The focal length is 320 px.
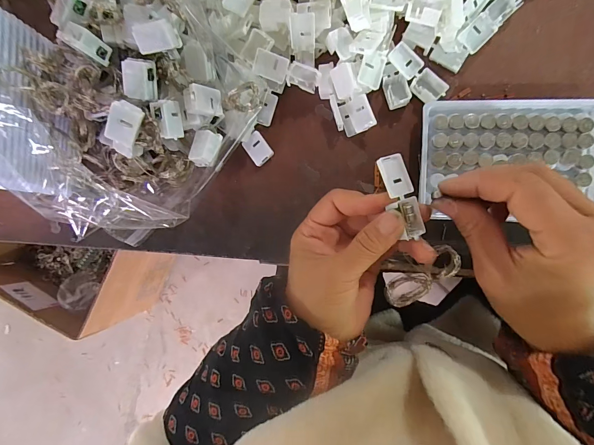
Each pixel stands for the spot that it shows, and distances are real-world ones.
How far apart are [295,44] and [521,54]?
0.186 meters

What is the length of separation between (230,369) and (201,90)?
210 mm

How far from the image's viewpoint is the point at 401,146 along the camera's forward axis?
28.1cm

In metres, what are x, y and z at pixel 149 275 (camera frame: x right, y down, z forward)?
(-0.428, 0.152, 0.937)

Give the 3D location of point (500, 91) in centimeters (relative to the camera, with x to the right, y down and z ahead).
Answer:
(16.9, -10.9, 26.9)

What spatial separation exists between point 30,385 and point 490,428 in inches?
60.32

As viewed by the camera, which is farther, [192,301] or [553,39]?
[192,301]

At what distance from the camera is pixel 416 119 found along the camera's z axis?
0.276m

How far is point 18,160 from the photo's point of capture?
0.246 metres

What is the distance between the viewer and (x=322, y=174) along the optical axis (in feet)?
0.954

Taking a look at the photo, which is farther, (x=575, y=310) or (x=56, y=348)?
(x=56, y=348)

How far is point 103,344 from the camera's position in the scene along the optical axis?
1104 mm

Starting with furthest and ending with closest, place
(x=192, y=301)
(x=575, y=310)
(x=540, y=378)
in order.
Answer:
(x=192, y=301) → (x=540, y=378) → (x=575, y=310)

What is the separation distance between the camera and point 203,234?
11.98 inches

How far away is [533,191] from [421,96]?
13.9cm

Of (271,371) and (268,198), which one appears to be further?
(268,198)

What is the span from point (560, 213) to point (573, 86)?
177mm

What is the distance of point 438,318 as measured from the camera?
42.4 centimetres

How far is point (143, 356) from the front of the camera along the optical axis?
1.104 meters

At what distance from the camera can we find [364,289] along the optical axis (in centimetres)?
24.8

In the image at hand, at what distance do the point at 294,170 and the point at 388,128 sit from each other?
0.295ft

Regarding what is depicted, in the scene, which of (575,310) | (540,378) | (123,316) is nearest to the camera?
(575,310)

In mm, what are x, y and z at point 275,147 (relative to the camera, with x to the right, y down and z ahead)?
(-20, -68, 293)
